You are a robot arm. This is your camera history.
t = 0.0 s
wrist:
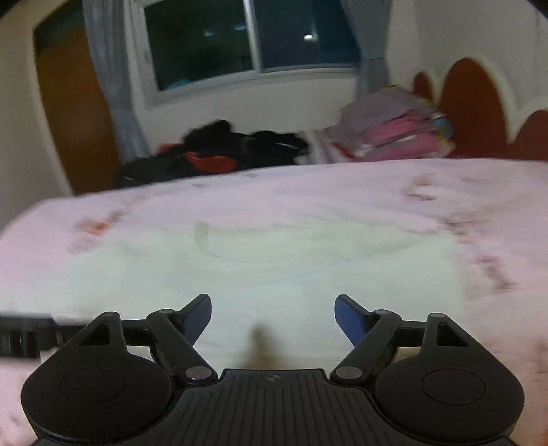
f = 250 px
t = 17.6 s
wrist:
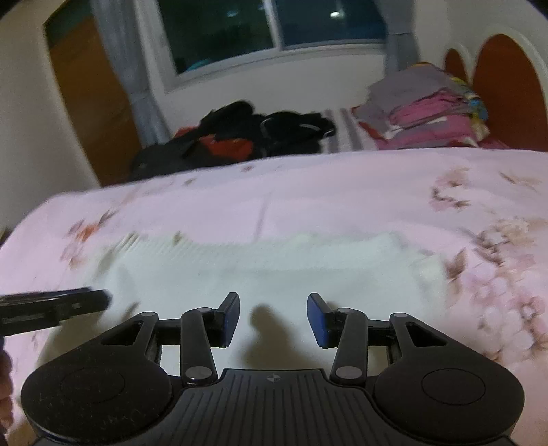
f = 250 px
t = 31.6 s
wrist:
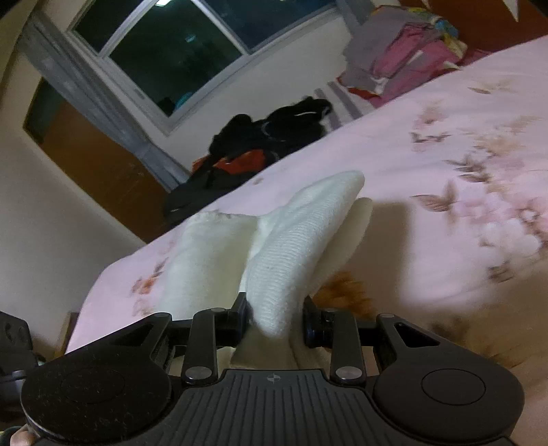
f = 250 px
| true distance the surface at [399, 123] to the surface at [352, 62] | 119 cm |
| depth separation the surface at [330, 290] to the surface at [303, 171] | 16 cm |
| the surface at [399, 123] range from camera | 32 cm |
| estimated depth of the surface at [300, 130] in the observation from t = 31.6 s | 107 cm |
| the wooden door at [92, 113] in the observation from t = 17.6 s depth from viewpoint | 169 cm |
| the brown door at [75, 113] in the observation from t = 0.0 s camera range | 155 cm |
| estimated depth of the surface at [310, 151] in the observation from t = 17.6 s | 99 cm |
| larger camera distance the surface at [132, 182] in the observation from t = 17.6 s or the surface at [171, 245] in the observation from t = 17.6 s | the surface at [132, 182] in the observation from t = 17.6 s |
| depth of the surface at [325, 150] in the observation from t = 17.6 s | 104 cm |
